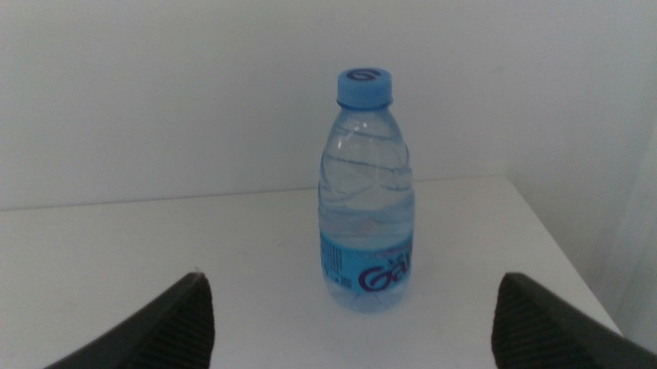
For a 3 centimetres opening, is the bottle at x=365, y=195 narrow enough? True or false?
false

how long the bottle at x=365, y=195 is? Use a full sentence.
Measured end to end, the bottle at x=365, y=195 is approximately 16.4 centimetres.

